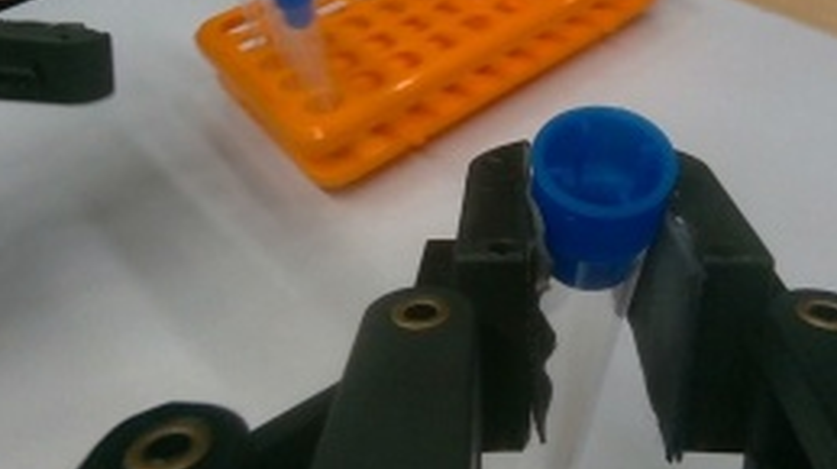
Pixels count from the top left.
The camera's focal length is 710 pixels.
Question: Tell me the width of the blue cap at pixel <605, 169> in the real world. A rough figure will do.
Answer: about 16 mm

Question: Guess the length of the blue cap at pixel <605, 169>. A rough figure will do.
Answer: about 23 mm

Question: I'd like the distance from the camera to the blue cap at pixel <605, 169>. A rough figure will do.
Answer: about 94 mm

